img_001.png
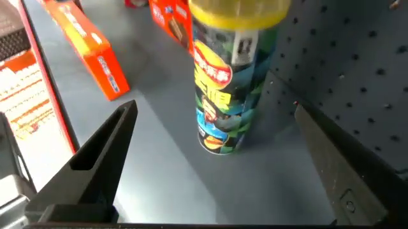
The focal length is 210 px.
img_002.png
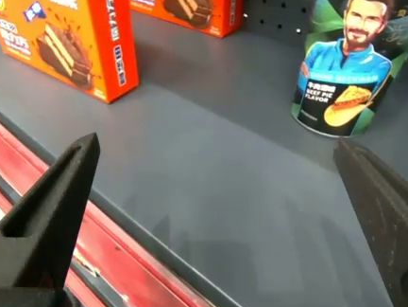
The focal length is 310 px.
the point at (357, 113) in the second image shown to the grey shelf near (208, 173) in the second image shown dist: 12.7 cm
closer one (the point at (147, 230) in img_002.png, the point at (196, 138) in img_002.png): the point at (147, 230) in img_002.png
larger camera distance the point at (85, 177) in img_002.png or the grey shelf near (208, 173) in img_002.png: the grey shelf near (208, 173) in img_002.png
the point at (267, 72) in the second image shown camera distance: 35.1 cm
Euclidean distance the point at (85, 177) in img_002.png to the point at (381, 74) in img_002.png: 21.1 cm
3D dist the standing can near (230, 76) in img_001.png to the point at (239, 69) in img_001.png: 1.1 cm
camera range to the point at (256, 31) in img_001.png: 13.8 cm
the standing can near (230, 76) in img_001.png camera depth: 16.8 cm
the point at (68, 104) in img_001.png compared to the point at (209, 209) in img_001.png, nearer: the point at (209, 209) in img_001.png
